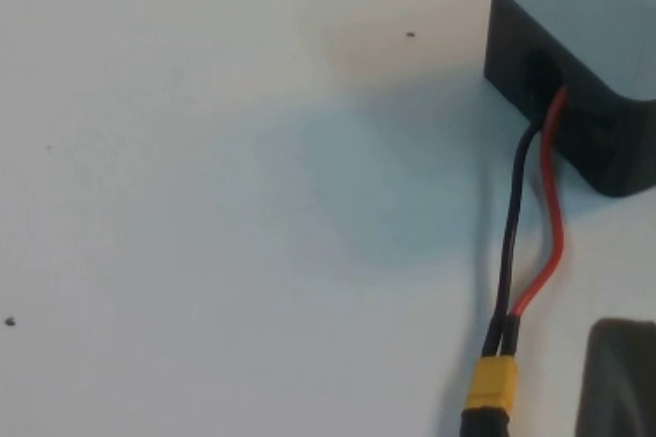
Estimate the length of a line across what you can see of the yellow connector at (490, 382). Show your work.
Physical size ≈ 1.0 cm
Edge pixels: (472, 380), (515, 387)
Size in the image = √((515 - 472)² + (387 - 380)²) = 44 px
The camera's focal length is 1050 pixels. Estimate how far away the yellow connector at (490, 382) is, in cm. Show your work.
Depth = focal length · physical size / size in the image = 1050 · 1.0 / 44 = 23.9 cm
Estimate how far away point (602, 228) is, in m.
0.301
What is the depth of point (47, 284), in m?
0.296
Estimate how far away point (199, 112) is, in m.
0.348
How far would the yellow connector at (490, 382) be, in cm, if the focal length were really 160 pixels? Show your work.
Depth = focal length · physical size / size in the image = 160 · 1.0 / 44 = 3.6 cm
